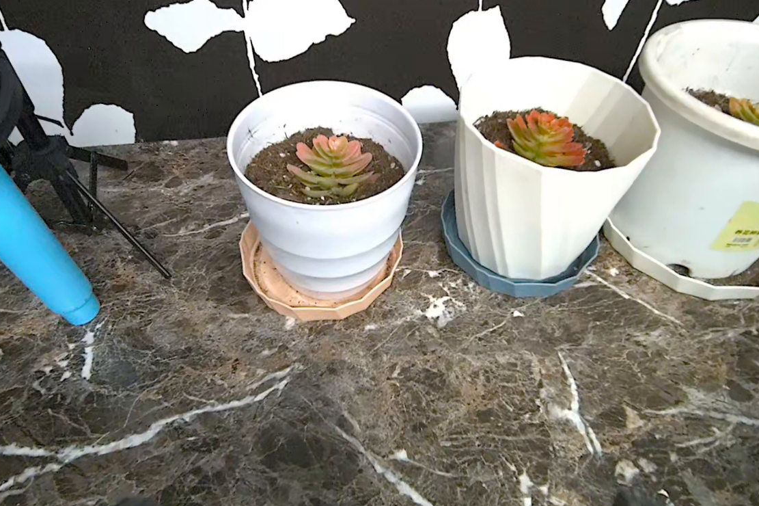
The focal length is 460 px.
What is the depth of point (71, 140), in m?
0.51
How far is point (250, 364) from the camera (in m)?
0.34
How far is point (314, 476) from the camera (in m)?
0.29
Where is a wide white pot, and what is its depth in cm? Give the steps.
Pixel: (533, 211)
Endpoints: (468, 248), (594, 69)
Apparent size = sqrt((594 - 468)**2 + (248 - 69)**2) = 219 px
True size ~ 16.2 cm
Distance = focal length * true size / apparent size = 460 * 16.2 / 219 = 34.0 cm
